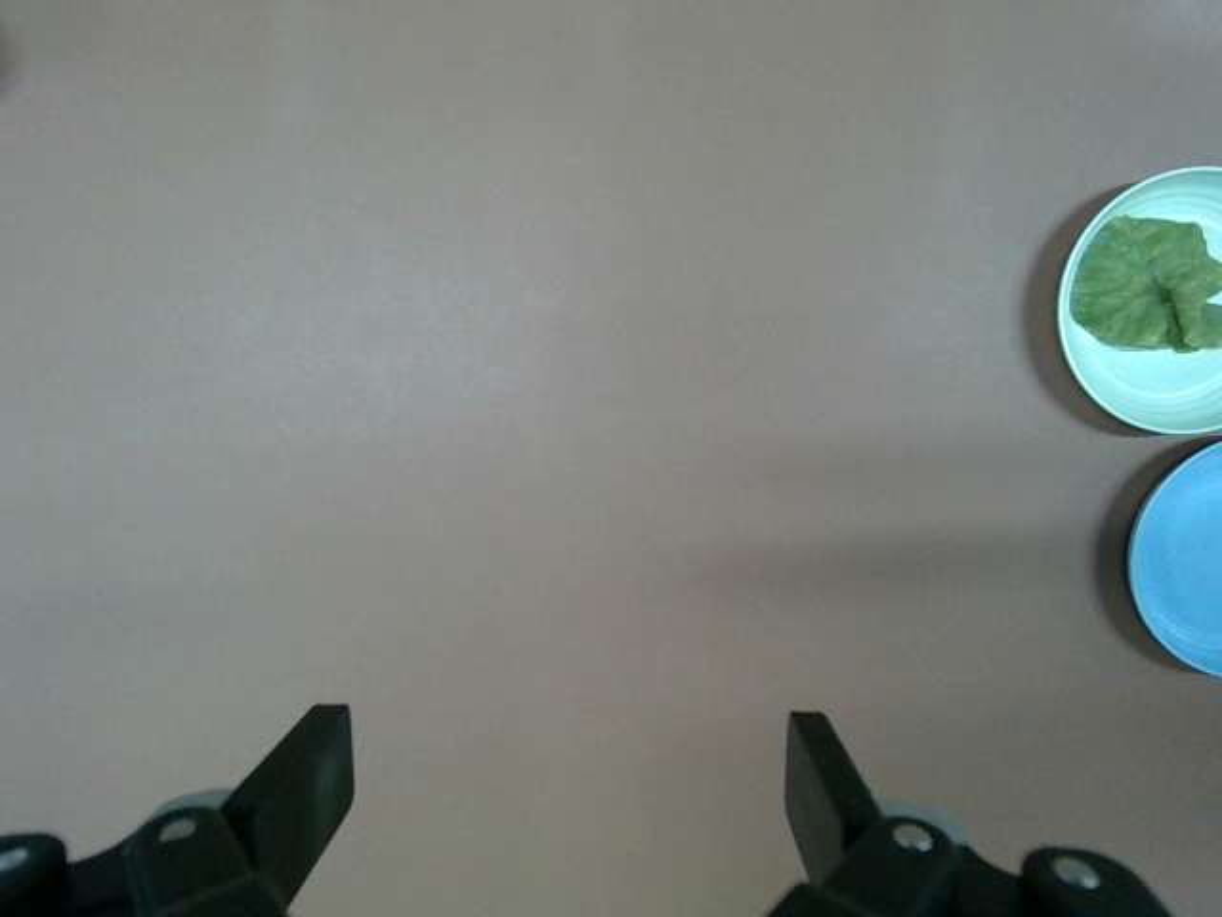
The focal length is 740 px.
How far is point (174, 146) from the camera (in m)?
0.585
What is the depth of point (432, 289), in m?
0.591
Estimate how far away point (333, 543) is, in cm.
61.6
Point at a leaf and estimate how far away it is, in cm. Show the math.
Position in the image: (1148, 277)
Edges: (1144, 348), (1152, 218)
Apparent size = √((1152 - 1144)² + (348 - 218)²) = 130 px
True size ≈ 9.7 cm
Distance from the camera = focal length · true size / apparent size = 740 · 9.7 / 130 = 55.2 cm
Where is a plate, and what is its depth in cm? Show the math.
Position in the image: (1177, 533)
Edges: (1175, 469), (1175, 654)
Apparent size = 654 - 469 = 185 px
True size ≈ 14.8 cm
Distance from the camera = focal length · true size / apparent size = 740 · 14.8 / 185 = 59.2 cm
